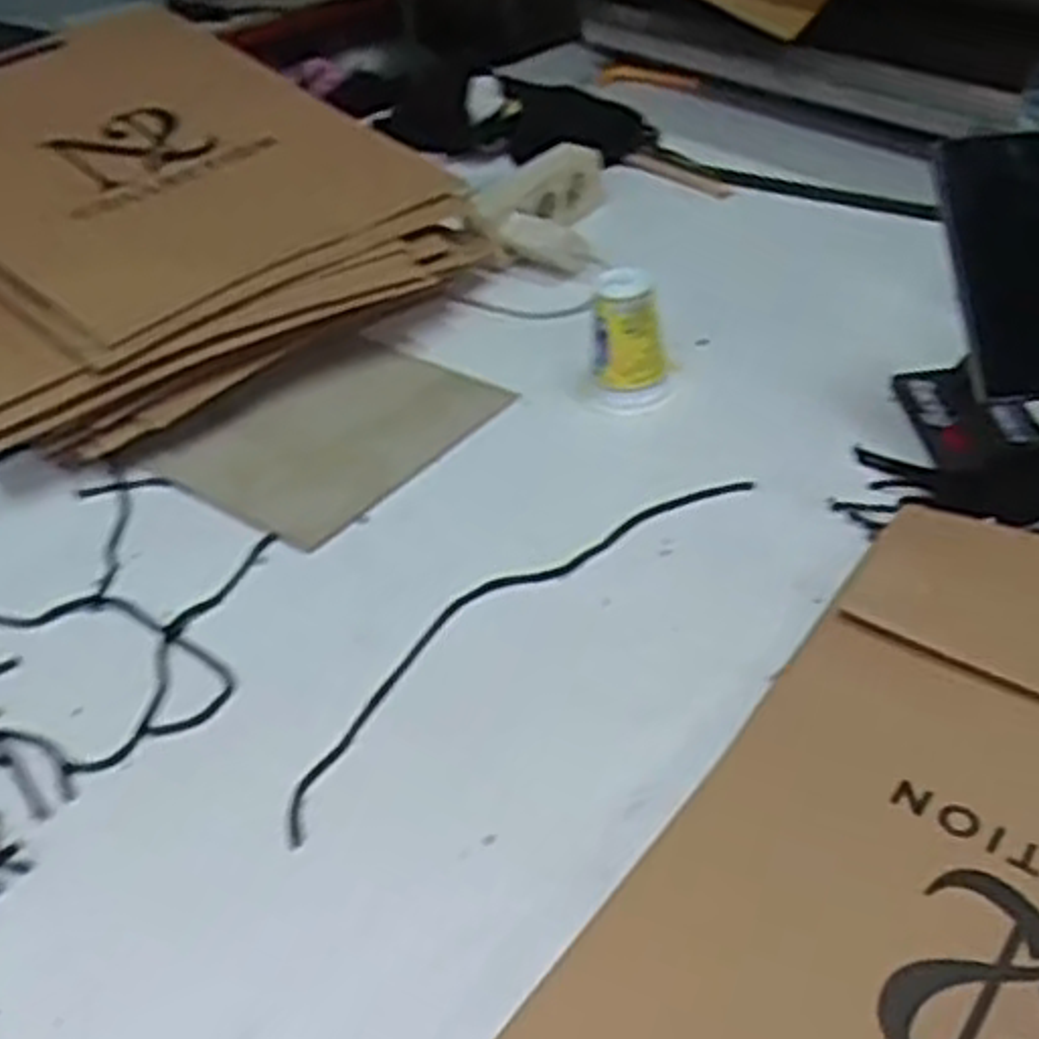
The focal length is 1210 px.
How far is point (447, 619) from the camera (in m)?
0.681
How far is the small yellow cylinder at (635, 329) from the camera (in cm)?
81.9
